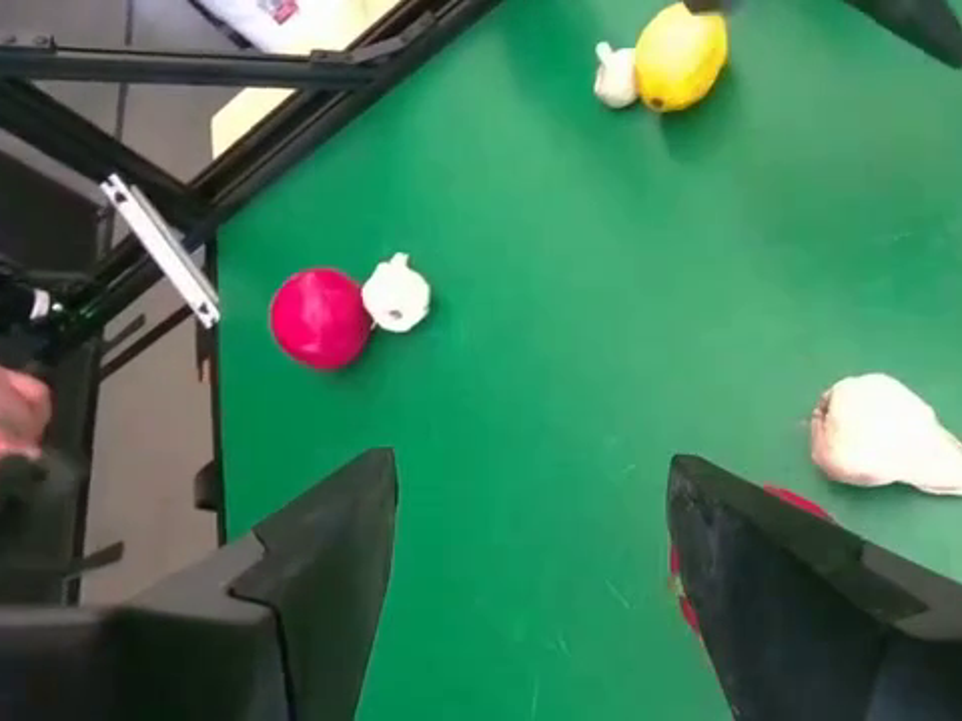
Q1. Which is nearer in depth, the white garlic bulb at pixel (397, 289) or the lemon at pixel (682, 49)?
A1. the lemon

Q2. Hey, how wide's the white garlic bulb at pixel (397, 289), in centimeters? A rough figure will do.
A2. 4 cm

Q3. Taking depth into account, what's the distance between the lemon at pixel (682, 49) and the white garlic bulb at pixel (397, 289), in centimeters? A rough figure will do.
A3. 22 cm

